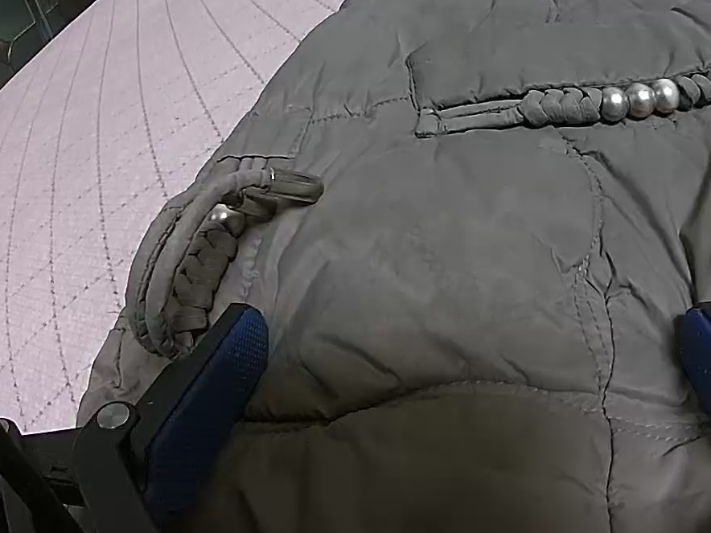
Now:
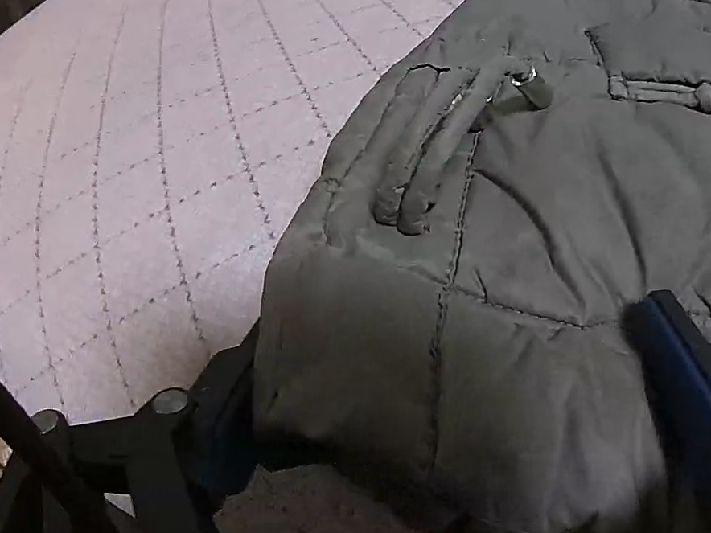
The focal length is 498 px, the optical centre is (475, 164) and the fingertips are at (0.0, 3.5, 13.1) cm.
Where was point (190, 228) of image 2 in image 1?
[70, 333]
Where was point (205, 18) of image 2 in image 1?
[94, 113]
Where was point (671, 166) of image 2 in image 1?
[467, 215]
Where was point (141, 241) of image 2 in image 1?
[39, 349]
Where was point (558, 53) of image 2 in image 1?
[364, 99]
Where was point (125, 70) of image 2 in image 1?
[30, 180]
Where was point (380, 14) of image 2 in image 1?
[240, 76]
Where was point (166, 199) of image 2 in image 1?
[54, 307]
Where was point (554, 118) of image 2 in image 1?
[331, 192]
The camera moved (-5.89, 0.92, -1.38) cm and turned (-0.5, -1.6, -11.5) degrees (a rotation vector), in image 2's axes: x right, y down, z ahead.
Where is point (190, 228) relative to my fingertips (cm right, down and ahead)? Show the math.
In image 1: (70, 333)
Lens distortion: too large to triangulate
Estimated depth ≈ 14.9 cm
Right of the camera ≈ -9.8 cm
Down from the camera ≈ 2.2 cm
From the fingertips = (right, down, depth) - fingertips = (-9.8, 2.2, 14.9) - (0.0, 3.5, 13.1) = (-9.8, -1.3, 1.8) cm
Between the fingers? no
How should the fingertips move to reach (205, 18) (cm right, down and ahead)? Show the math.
In image 1: (94, 113)
Lens distortion: too large to triangulate
Estimated depth ≈ 27.5 cm
Right of the camera ≈ -17.3 cm
Down from the camera ≈ -9.3 cm
From the fingertips = (right, down, depth) - fingertips = (-17.3, -9.3, 27.5) - (0.0, 3.5, 13.1) = (-17.3, -12.8, 14.4) cm
Between the fingers? no
